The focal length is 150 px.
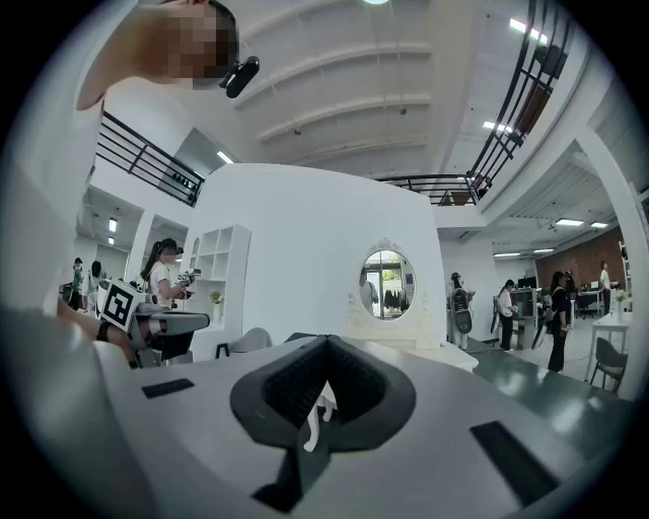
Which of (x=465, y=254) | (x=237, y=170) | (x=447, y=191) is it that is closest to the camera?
(x=237, y=170)

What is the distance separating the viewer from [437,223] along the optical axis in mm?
2579

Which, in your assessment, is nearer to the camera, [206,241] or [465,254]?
[206,241]

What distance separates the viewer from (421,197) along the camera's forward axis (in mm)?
1267

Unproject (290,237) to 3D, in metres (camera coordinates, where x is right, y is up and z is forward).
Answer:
(-0.386, 0.237, 1.556)

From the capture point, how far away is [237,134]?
3.77 m

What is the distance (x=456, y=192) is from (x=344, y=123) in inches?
149.35

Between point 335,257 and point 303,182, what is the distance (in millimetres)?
1022

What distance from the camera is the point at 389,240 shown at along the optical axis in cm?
121.7

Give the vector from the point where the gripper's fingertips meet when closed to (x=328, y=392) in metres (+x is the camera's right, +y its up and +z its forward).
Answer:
(0.010, -0.728, 0.627)

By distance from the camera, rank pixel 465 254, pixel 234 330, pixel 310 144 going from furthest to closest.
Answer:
1. pixel 310 144
2. pixel 465 254
3. pixel 234 330

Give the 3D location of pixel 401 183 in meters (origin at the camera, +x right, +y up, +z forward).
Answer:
(1.767, 1.841, 3.245)

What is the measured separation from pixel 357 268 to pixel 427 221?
2.487ft

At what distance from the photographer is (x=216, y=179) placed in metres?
2.49

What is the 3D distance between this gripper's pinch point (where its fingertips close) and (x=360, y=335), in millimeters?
1186

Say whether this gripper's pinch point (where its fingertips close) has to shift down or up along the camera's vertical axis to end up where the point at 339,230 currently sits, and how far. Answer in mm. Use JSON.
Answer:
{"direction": "up", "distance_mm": 330}

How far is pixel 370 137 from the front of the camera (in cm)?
419.7

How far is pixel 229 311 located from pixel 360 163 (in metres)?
6.22

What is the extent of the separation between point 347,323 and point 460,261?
436.8 centimetres

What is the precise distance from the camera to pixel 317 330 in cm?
125.6

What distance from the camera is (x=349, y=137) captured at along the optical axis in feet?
13.99

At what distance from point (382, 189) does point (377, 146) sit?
15.370 feet

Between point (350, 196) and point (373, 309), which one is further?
point (350, 196)

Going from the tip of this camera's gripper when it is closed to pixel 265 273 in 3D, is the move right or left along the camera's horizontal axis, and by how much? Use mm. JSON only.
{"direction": "left", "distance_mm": 662}

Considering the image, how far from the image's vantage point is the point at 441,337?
943 mm

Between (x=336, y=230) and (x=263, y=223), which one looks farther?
(x=263, y=223)

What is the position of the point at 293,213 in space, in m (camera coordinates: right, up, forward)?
(-0.374, 0.518, 1.618)
